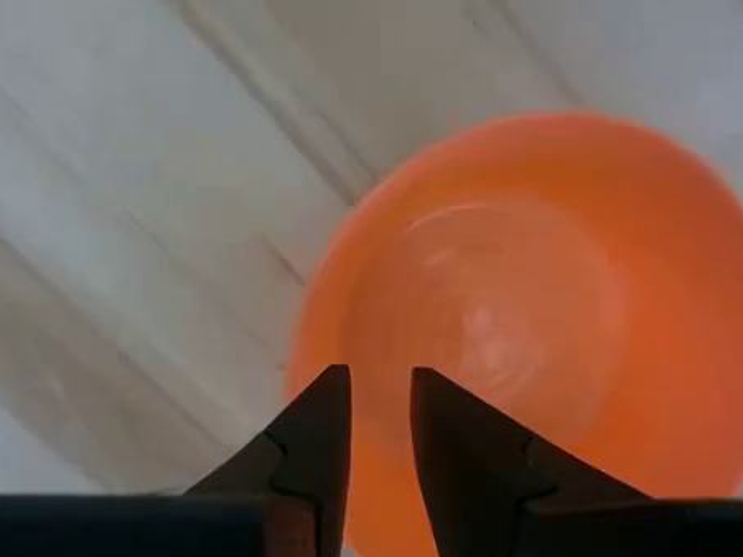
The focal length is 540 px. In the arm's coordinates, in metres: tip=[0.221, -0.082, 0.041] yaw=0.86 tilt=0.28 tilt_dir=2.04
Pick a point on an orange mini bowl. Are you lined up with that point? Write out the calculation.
Orange mini bowl: at (542, 327)
Where the gripper would land: (348, 342)
Gap right in the image ≈ 0.058 m
Gap up in the image ≈ 0.005 m
Image right, in the arm's axes = (cos(yaw), sin(yaw)) = (cos(0.86), sin(0.86)) = (0.652, 0.758)
Image up, in the arm's axes = (-sin(yaw), cos(yaw)) = (-0.758, 0.652)
Move = gap right × image right + gap up × image up = 0.058 × (0.652, 0.758) + 0.005 × (-0.758, 0.652) = (0.034, 0.047) m
Goal = tip + move = (0.221, -0.082) + (0.034, 0.047) = (0.255, -0.035) m
Distance to move = √(0.034² + 0.047²) = 0.058 m
Lined up (within 0.02 m)? 0.058 ≥ 0.02, so no
